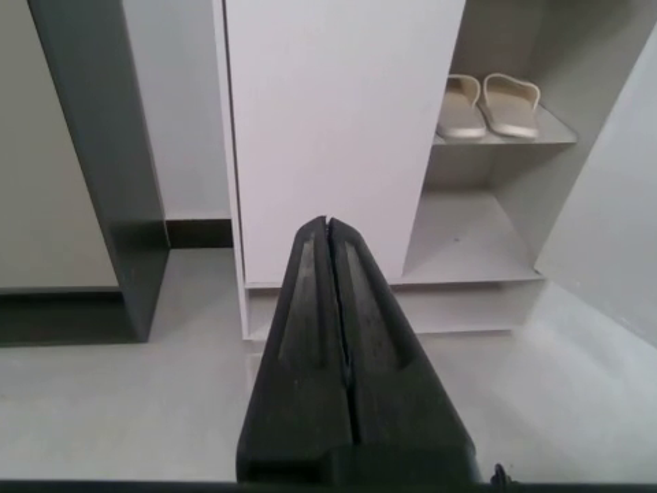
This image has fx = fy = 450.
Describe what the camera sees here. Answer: A gripper with its two fingers together points toward a cupboard with one side open. A pair of light slippers sits on a shelf inside, and the lower space is empty. The floor is pale, and a dark grey and beige piece of furniture stands on the left.
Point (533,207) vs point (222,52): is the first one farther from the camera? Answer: yes
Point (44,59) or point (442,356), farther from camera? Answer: point (442,356)
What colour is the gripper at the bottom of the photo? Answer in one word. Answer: Black
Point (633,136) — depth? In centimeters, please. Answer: 51.6 centimeters
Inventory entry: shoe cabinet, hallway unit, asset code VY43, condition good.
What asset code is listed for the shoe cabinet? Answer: VY43
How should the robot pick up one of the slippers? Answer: Grip it gently by one edge.
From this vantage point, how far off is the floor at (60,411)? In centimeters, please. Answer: 57.2 centimeters
